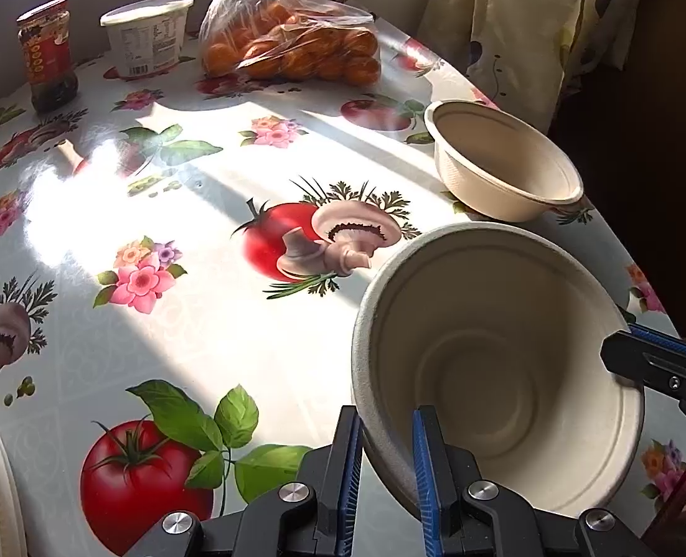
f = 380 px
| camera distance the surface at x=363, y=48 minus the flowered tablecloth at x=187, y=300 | 7 inches. |
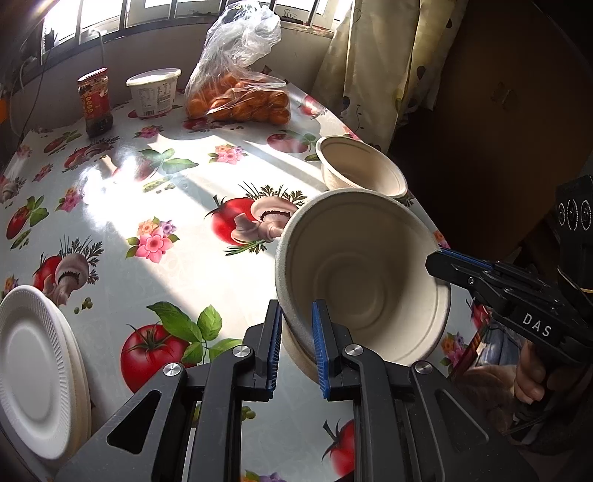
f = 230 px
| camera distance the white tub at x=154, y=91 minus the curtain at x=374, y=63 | -4 inches. |
